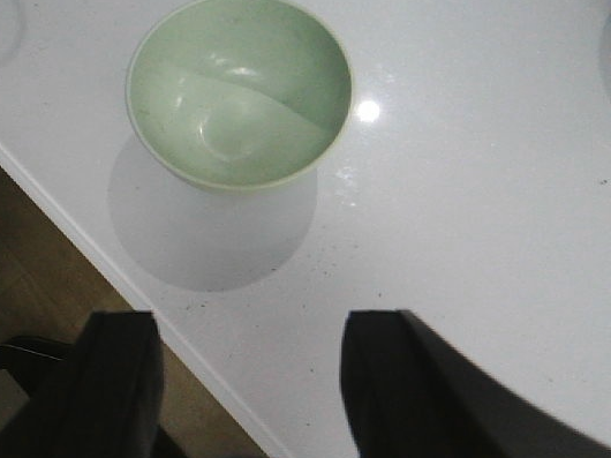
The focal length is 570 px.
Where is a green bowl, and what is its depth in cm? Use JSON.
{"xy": [240, 82], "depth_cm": 38.0}
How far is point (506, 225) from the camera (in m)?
0.369
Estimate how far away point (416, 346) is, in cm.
9.7
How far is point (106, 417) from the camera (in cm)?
8.1
